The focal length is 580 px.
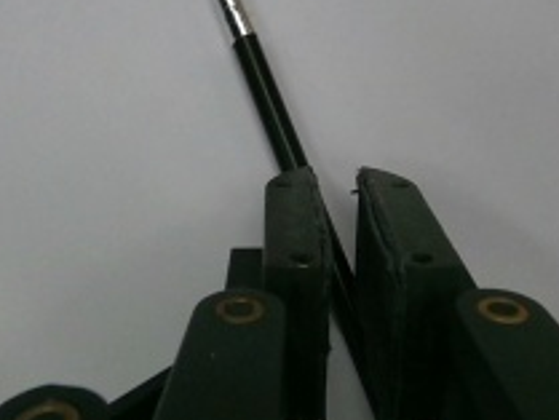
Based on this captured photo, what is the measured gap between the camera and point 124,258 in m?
0.115

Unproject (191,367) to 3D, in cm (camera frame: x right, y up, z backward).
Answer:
(-0.8, -1.5, -5.6)

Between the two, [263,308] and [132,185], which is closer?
[263,308]

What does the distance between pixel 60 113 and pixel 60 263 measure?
0.107 ft

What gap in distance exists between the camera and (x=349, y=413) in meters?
0.098

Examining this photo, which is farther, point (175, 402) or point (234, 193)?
point (234, 193)

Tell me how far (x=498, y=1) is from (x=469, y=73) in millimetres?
20

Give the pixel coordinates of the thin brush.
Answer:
(239, 14)

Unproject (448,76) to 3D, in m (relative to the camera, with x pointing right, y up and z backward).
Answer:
(0.036, 0.029, -0.122)

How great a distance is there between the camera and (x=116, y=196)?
118 millimetres

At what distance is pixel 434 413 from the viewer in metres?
0.073

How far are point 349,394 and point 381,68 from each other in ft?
0.220

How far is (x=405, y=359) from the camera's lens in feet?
0.229

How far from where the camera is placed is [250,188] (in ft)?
0.386

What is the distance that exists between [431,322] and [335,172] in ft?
0.176

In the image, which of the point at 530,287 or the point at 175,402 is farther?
the point at 530,287

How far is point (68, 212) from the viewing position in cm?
11.8

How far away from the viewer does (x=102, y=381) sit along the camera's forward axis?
109 millimetres
